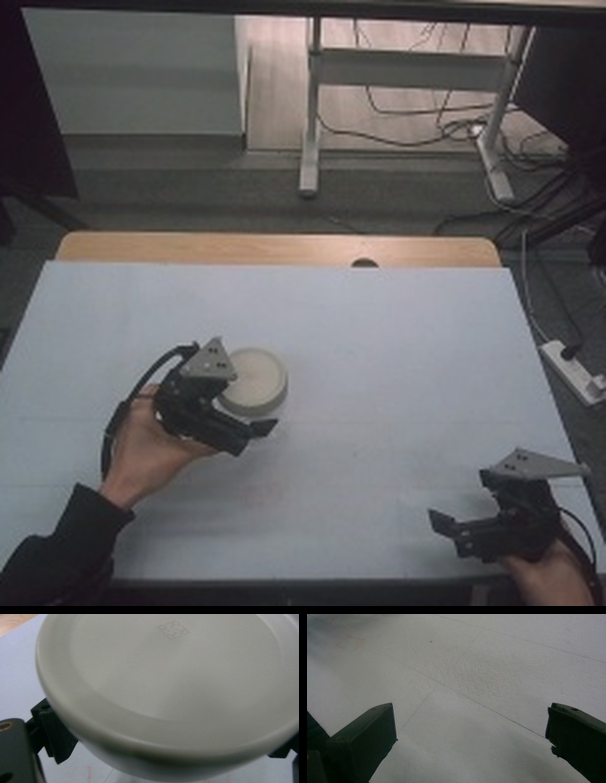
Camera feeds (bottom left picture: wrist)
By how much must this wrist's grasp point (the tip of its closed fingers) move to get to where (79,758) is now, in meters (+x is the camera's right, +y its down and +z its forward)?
(-0.085, 0.073, 0.066)

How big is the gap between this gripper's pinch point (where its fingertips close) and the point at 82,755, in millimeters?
127

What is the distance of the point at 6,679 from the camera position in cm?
22.6

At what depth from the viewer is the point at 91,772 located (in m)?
0.166

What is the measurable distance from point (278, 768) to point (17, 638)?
43.5 cm

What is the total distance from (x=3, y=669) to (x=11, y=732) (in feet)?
0.793

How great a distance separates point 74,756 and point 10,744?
0.126 m

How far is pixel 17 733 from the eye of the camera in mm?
67

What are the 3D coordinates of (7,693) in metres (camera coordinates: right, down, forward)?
(-0.200, -0.007, 0.214)

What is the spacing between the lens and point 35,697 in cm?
21.2

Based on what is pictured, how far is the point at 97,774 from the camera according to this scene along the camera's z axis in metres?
0.165

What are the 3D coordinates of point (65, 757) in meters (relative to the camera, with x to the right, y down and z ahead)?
(-0.045, 0.031, 0.081)

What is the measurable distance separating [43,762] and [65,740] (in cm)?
12.8

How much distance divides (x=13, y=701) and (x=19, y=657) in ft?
0.274

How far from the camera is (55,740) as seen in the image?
0.076 metres

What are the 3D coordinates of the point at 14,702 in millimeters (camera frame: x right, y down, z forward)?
(-185, 5, 207)

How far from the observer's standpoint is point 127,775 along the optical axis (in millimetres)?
165

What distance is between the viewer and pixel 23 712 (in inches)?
7.89

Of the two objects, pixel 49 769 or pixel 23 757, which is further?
pixel 49 769

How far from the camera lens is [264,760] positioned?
177 millimetres

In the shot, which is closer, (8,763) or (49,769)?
(8,763)

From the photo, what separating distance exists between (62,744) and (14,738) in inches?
0.78

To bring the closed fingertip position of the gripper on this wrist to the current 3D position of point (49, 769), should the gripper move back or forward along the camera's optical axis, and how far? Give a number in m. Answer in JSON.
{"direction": "forward", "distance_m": 0.059}
